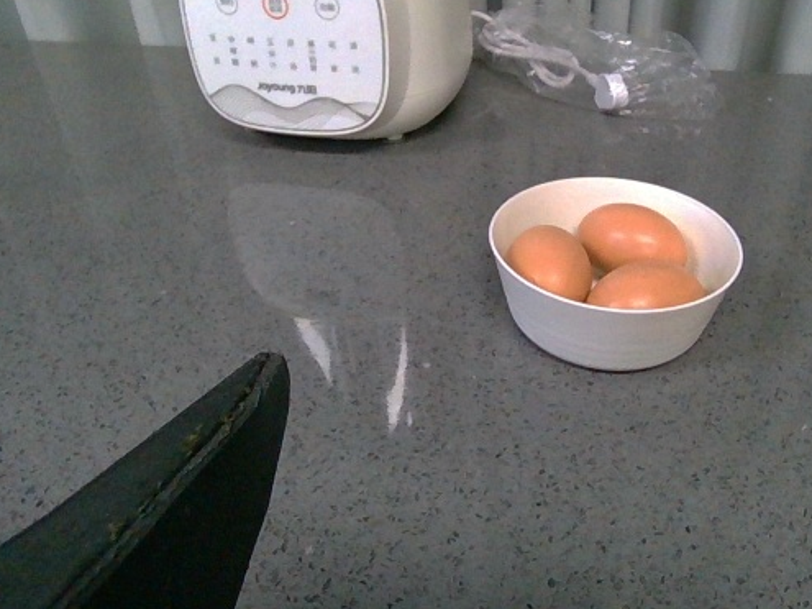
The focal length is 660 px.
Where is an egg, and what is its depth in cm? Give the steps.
Location: (547, 256)
Endpoints: (516, 240), (591, 278)
Size in pixels = sqrt((591 - 516)^2 + (278 - 240)^2) = 84 px
True size ≈ 4.1 cm
Distance from the camera = focal length * true size / size in pixels = 660 * 4.1 / 84 = 32.2 cm
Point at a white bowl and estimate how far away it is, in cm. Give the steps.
Location: (588, 335)
Endpoints: (499, 274), (739, 274)
Size in pixels = 739 - 499 = 240 px
True size ≈ 10.8 cm
Distance from the camera = focal length * true size / size in pixels = 660 * 10.8 / 240 = 29.7 cm
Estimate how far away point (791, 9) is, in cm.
67.8
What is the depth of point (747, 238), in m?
0.402
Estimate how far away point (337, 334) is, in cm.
32.1
